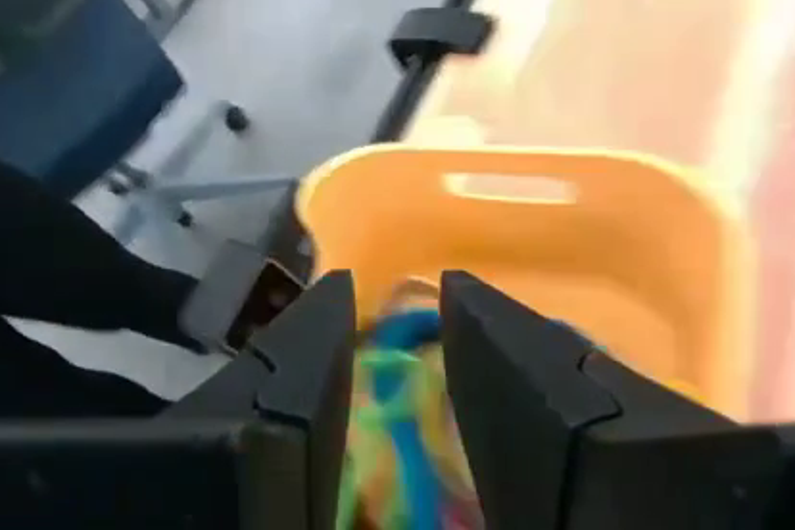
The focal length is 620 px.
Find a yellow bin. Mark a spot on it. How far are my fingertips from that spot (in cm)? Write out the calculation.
Where the fingertips would meet: pixel (394, 293), depth ≈ 10.9 cm
Yellow bin: pixel (588, 229), depth ≈ 21.5 cm
Ahead = object depth - fingertip depth = 21.5 - 10.9 = 10.6 cm
Right of the fingertips ≈ 7.8 cm
Down from the fingertips ≈ -0.4 cm
Total distance = sqrt(ahead^2 + right^2 + down^2) = sqrt(10.6^2 + 7.8^2 + (-0.4)^2) = 13.2 cm
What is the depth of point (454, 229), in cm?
24.5
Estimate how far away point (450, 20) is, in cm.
35.3
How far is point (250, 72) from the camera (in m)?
1.736
